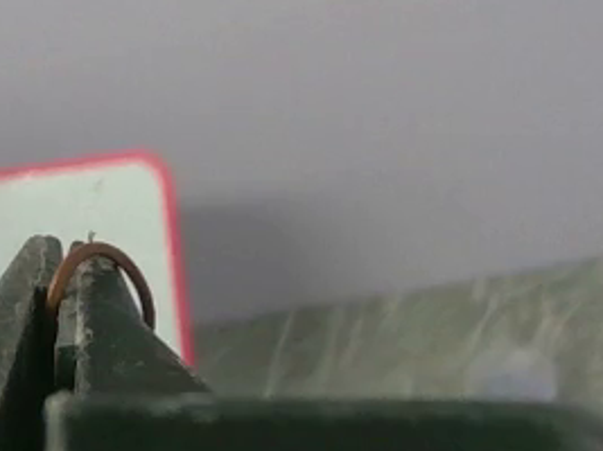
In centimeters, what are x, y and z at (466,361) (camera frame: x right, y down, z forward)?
(12.3, 10.5, 81.7)

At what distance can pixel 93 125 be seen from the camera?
2.540ft

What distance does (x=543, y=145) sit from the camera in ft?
2.649

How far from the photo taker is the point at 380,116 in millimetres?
784

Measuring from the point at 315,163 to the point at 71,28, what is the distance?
225 mm

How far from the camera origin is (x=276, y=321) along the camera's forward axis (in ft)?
2.931

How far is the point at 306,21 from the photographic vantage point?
730 millimetres

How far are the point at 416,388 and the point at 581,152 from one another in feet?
0.736

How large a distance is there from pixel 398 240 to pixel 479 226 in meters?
0.066

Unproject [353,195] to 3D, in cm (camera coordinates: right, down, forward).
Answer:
(3.9, -2.6, 82.9)

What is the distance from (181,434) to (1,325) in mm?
74

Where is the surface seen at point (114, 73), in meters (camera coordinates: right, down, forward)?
(-0.146, -0.118, 0.746)

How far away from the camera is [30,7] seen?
27.87 inches

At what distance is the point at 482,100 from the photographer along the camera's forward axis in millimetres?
779

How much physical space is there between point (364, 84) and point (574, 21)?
0.502ft

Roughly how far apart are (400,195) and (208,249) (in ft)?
0.551

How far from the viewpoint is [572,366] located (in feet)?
2.614

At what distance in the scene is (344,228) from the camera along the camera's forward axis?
851mm
